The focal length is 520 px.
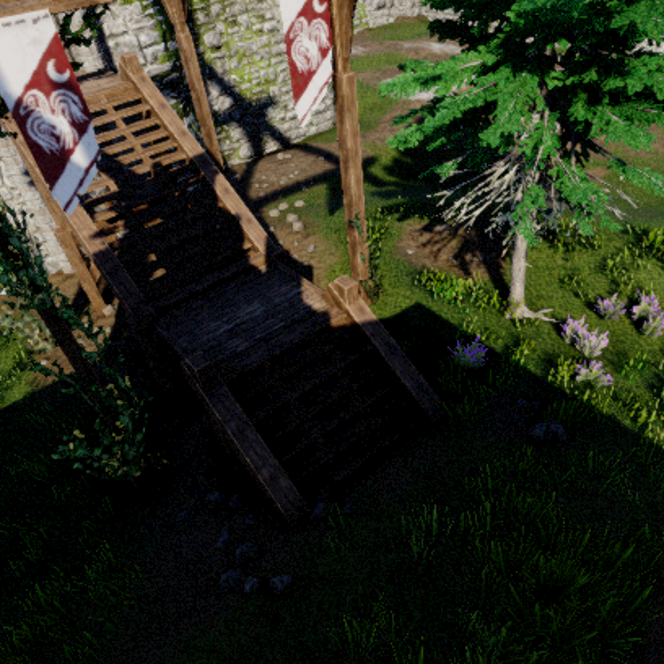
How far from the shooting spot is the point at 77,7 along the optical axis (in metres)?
6.43

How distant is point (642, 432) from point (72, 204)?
923 cm

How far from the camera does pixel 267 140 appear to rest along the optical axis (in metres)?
22.0

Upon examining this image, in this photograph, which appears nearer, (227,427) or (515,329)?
(227,427)

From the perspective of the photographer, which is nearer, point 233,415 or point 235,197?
point 233,415

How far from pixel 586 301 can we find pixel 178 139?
33.2 feet

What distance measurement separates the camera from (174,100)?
17.2m

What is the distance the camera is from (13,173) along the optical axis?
48.6ft

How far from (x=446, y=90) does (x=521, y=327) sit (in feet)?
16.6

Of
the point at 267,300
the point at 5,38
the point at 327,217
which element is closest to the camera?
the point at 5,38

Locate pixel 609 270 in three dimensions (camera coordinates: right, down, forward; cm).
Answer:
(668, -143, 1257)

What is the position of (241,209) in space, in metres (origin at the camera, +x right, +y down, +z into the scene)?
(-2.00, -2.68, 11.92)

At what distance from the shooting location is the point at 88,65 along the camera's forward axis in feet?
48.7

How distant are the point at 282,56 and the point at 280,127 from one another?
2.51 meters

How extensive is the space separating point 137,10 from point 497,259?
12.1m

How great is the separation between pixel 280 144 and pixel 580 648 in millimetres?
21039

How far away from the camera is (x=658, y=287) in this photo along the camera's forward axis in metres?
11.9

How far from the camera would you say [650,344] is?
10812 mm

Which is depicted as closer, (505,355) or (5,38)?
(5,38)

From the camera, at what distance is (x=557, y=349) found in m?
10.7

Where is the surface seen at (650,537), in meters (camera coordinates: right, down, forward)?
(4.18, 2.71, 6.53)

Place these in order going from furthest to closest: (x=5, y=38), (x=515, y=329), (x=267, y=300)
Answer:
1. (x=515, y=329)
2. (x=267, y=300)
3. (x=5, y=38)

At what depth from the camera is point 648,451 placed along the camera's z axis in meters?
8.07
